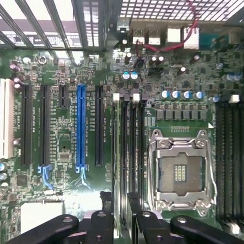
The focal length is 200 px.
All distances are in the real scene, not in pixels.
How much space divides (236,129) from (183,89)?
3.12 inches

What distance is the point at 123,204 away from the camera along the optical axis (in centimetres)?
22.9

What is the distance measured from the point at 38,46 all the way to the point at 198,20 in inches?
6.89

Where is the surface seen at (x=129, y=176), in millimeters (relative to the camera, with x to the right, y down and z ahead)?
(8, 63, 232)

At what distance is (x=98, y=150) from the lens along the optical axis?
0.228m

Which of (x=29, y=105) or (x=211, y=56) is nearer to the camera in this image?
(x=29, y=105)

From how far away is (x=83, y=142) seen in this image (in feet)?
0.737

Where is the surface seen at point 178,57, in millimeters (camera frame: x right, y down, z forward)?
(67, -78, 245)

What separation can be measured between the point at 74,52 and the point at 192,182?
8.13 inches

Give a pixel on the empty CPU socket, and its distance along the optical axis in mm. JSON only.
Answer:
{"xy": [181, 173], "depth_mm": 238}

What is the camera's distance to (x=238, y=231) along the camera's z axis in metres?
0.226

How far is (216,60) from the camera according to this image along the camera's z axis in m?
0.252

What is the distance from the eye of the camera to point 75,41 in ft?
0.696

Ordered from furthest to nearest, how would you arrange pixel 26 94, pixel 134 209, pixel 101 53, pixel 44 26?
pixel 101 53 > pixel 26 94 > pixel 44 26 > pixel 134 209

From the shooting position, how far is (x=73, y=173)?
8.91 inches

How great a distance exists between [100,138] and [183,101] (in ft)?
0.352

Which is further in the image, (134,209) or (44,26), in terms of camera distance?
(44,26)

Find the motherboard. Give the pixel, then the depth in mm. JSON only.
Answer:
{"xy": [65, 143], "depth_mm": 227}

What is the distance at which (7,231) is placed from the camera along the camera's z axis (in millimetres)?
215
